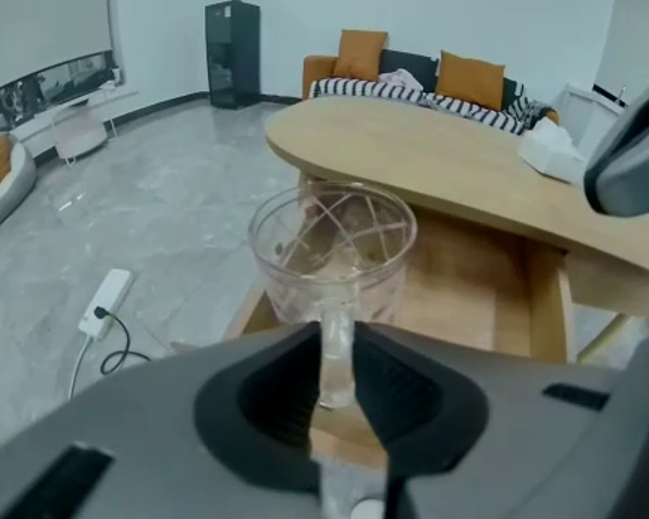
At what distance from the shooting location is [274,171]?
107.1 cm

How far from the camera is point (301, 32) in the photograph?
56.06 inches

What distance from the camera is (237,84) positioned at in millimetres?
1701

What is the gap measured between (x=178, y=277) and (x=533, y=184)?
0.874 metres

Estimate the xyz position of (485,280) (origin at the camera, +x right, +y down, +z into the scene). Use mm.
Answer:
(218, 37, 274)

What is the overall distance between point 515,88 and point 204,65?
3.270m

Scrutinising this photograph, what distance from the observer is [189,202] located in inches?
34.36

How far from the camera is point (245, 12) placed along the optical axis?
1251 mm

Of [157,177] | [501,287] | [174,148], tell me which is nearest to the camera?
[501,287]

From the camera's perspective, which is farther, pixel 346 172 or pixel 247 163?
pixel 247 163

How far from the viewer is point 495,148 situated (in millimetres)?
336

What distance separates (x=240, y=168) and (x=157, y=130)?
45.84 inches

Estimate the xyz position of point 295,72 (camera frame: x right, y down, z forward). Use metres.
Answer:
(-0.317, -1.815, 1.746)

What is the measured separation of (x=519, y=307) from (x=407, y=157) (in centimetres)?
25.6

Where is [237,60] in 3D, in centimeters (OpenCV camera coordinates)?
(-85.7, -179.4, 152.8)

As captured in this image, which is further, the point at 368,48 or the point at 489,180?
the point at 368,48

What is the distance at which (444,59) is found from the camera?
109.4cm

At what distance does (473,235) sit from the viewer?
0.308 metres

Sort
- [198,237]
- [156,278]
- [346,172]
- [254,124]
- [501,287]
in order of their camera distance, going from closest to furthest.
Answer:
[346,172] → [501,287] → [156,278] → [198,237] → [254,124]

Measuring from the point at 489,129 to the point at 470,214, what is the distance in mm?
468

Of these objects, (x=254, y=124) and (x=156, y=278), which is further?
(x=254, y=124)

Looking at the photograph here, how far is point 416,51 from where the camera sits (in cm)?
124.5

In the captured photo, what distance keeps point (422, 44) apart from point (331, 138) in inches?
75.01
